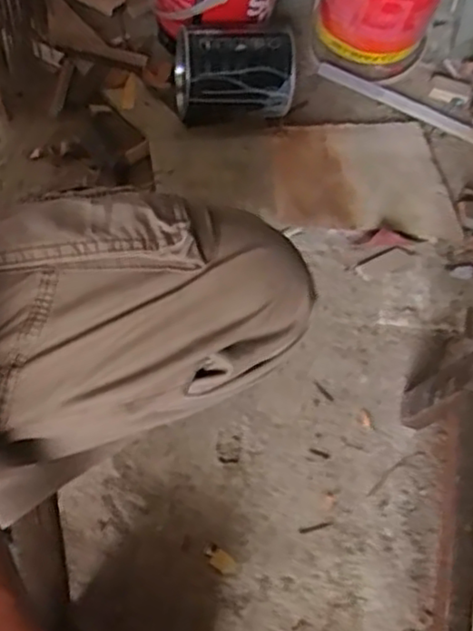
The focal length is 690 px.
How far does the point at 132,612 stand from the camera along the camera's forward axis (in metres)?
0.594

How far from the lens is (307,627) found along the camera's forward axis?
2.065ft

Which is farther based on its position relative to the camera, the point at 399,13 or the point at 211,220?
the point at 399,13

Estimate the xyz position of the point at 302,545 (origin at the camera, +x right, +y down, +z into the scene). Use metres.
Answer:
(0.057, 0.206, 0.659)

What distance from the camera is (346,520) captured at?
0.673 metres

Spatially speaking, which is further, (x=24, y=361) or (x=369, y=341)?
(x=369, y=341)

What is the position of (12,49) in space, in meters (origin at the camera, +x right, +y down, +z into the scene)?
(-0.265, -0.315, 0.767)

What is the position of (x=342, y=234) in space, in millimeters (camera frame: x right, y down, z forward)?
(118, -93, 796)

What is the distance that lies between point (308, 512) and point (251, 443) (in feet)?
0.261

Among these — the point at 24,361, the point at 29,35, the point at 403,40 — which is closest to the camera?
the point at 24,361

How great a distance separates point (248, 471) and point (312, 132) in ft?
1.352

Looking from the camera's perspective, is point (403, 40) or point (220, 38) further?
point (403, 40)

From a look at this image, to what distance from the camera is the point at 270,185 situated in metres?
0.806

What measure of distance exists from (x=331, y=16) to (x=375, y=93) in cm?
12.0

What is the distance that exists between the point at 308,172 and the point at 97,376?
0.498 meters

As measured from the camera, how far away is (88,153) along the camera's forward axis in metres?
0.773

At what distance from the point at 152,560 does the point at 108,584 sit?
1.70 inches

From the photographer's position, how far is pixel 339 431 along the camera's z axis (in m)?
0.707

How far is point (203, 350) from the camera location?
40.4 centimetres

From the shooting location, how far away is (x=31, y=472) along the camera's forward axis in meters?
0.492

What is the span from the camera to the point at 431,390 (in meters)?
0.662

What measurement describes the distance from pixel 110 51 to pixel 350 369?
0.490 meters

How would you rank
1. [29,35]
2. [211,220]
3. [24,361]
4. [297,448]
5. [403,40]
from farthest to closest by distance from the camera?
1. [403,40]
2. [29,35]
3. [297,448]
4. [211,220]
5. [24,361]
